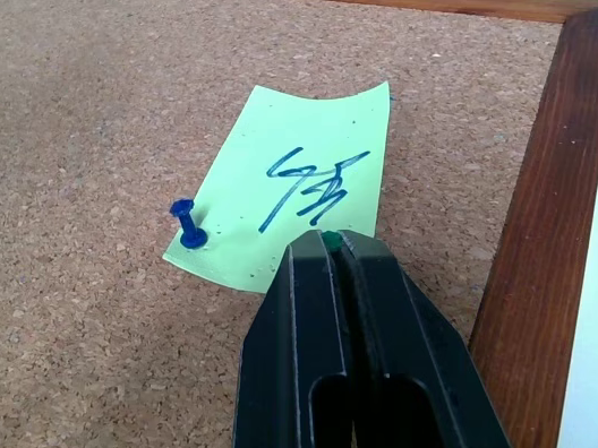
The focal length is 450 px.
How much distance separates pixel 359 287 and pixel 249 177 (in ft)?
0.229

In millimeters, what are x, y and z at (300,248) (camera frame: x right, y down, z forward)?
(0, 5, 89)

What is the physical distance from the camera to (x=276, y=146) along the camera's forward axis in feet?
0.474

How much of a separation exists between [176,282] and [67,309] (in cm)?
2.9

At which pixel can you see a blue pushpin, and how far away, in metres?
(188,225), 0.118 metres

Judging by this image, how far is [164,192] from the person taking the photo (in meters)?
0.137

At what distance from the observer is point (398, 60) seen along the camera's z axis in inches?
6.72

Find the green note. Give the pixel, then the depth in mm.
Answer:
(308, 178), 133 mm

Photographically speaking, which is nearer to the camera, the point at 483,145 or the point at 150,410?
the point at 150,410

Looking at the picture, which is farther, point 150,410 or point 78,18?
point 78,18

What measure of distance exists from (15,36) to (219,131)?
0.507 feet

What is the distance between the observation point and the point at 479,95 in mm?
151

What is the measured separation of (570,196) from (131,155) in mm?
133

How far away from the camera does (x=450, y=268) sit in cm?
10.9

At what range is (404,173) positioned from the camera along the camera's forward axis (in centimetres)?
13.1

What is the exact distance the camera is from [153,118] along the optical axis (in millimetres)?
164

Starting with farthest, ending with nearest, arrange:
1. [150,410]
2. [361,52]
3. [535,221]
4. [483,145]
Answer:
[361,52]
[483,145]
[535,221]
[150,410]

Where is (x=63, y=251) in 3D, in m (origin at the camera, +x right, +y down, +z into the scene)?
(-0.068, 0.008, 0.126)

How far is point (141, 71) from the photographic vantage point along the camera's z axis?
0.188m
